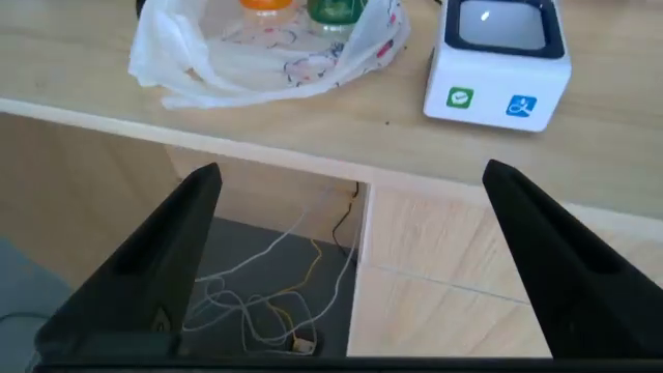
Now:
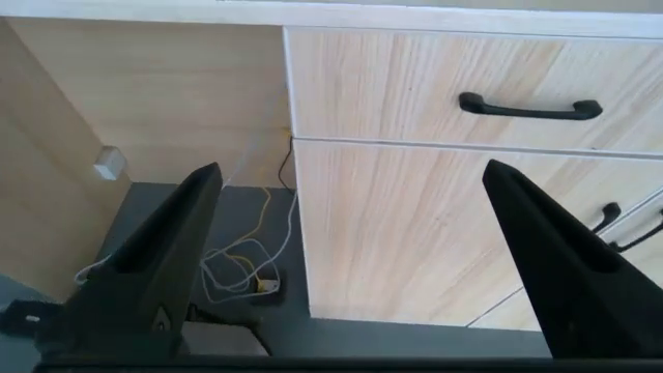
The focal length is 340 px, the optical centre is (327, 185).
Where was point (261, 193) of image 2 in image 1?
[313, 250]
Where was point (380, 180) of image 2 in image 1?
[443, 310]
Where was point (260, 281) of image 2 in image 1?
[296, 339]
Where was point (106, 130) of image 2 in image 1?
[187, 165]
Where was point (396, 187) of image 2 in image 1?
[459, 318]
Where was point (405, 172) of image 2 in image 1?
[472, 310]
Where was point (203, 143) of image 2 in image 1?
[269, 192]
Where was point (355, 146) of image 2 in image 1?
[423, 281]
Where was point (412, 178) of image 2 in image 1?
[479, 317]
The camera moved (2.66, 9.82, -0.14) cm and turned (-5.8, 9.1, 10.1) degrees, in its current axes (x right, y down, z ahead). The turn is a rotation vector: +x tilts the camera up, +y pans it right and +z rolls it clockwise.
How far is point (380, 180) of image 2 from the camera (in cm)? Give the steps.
Match in image 1: (443, 310)
Lens distortion: small
Corrected for the turn = (443, 310) rotated by (5.8, -9.1, -10.1) degrees = (399, 252)
Shift in y = 252 − 180 = 72 px
Pixels from centre = 252 − 185 = 67 px
Depth = (focal length × move down − pixels from centre × move ahead) ÷ shift = (340 × 9.82 − 67 × (-0.14)) ÷ 72 = (3338.8 − (-9.38)) ÷ 72 = 3348.18 ÷ 72 = 46.5 cm
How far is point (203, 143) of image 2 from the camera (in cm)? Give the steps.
Match in image 1: (269, 192)
Lens distortion: small
Corrected for the turn = (269, 192) rotated by (5.8, -9.1, -10.1) degrees = (211, 173)
Shift in y = 173 − 143 = 30 px
Pixels from centre = 173 − 185 = -12 px
Depth = (focal length × move down − pixels from centre × move ahead) ÷ shift = (340 × 9.82 − (-12) × (-0.14)) ÷ 30 = (3338.8 − 1.68) ÷ 30 = 3337.12 ÷ 30 = 111.2 cm
